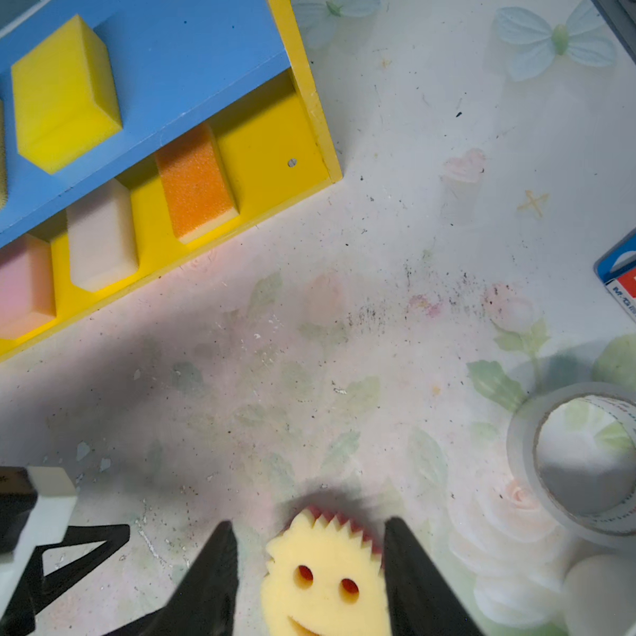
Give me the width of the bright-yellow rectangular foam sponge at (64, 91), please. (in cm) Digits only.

8.0

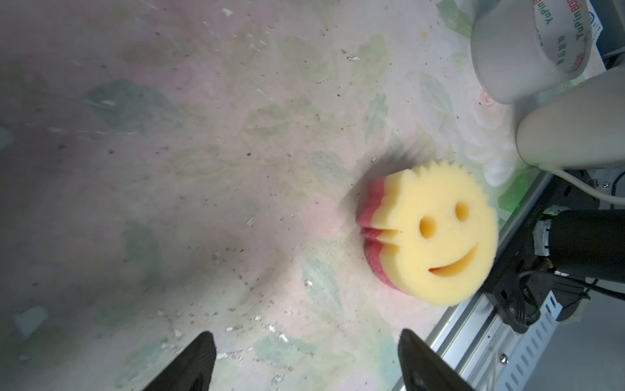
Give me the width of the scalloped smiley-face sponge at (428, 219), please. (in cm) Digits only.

10.8

